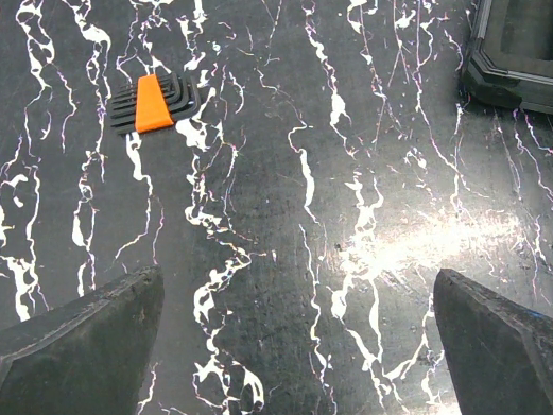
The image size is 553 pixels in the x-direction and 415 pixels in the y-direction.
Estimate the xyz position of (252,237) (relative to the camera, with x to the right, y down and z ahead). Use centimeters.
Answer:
(-1.9, 2.4, 37.1)

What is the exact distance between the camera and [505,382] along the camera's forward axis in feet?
0.308

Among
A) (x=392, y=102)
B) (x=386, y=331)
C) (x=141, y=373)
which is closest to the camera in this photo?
(x=141, y=373)

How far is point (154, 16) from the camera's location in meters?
0.440

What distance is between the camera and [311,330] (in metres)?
0.346

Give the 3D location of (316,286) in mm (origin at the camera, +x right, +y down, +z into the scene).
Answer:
(32, 61, 354)

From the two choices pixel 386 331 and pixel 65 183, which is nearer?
pixel 386 331

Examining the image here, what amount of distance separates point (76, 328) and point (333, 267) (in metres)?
0.274

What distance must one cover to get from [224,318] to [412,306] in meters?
0.145

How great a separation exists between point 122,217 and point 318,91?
0.197 meters

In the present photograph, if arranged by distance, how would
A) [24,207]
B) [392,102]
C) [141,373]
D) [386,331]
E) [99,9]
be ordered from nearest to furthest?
1. [141,373]
2. [386,331]
3. [392,102]
4. [24,207]
5. [99,9]

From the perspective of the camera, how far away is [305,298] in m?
0.353

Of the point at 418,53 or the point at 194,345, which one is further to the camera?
the point at 418,53

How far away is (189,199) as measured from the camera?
1.272 feet

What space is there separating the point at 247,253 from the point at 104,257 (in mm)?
120

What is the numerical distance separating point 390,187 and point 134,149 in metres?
0.221

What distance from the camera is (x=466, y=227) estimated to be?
34.8 cm

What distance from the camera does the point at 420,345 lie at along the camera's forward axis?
1.086 ft

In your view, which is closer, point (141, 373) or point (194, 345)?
point (141, 373)

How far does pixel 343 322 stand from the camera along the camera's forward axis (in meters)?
0.344

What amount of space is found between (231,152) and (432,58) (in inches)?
7.42

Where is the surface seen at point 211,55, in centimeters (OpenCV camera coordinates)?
(-5.7, -13.6, 42.0)

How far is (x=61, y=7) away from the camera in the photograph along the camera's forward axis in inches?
18.01
